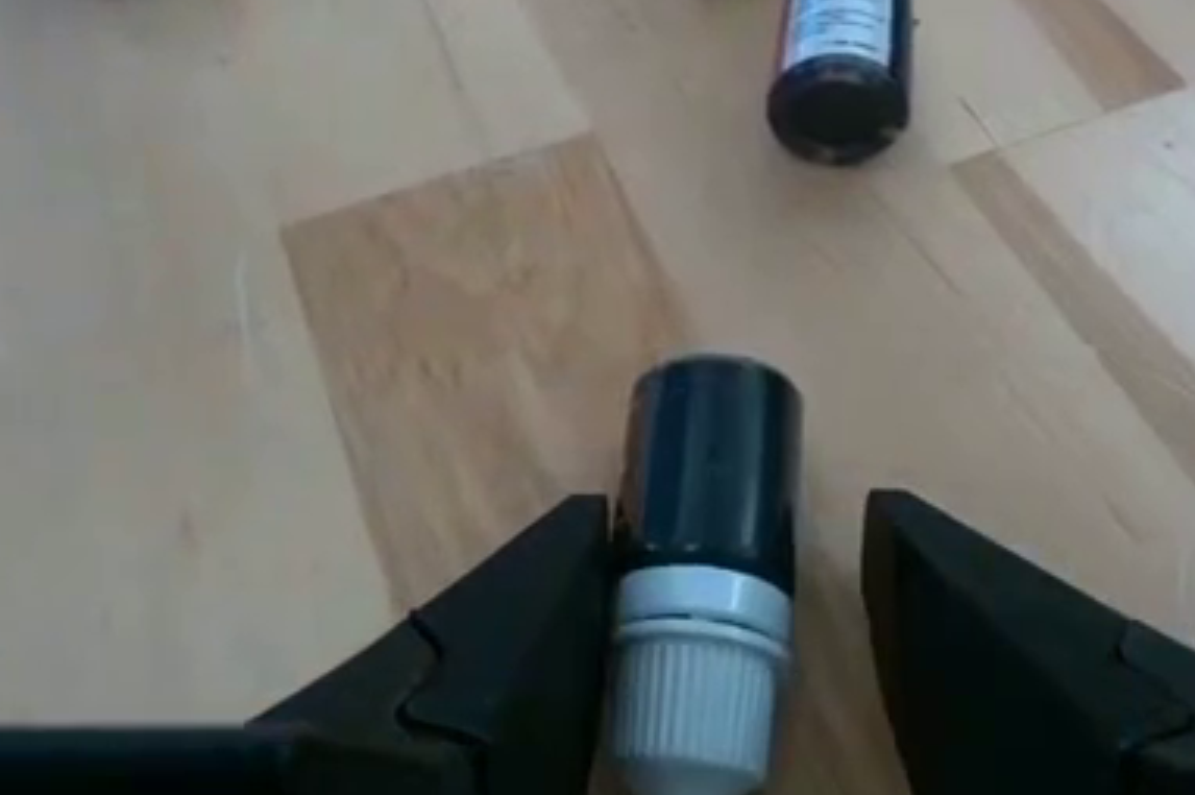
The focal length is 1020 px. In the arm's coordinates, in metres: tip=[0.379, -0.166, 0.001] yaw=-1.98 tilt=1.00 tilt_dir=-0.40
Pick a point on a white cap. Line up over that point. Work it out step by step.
White cap: at (702, 621)
Going straight down, the gripper lands at: (744, 543)
Gap right in the image ≈ -0.006 m
Gap up in the image ≈ -0.014 m
Image right, in the arm's axes = (cos(yaw), sin(yaw)) = (cos(-1.98), sin(-1.98)) = (-0.398, -0.917)
Image up, in the arm's axes = (-sin(yaw), cos(yaw)) = (0.917, -0.398)
Move = gap right × image right + gap up × image up = -0.006 × (-0.398, -0.917) + (-0.014) × (0.917, -0.398) = (-0.010, 0.011) m
Goal = tip + move = (0.379, -0.166) + (-0.010, 0.011) = (0.369, -0.155) m
Distance to move = √((-0.010)² + 0.011²) = 0.015 m
Lined up before moving (within 0.02 m)? 0.015 < 0.02, so yes
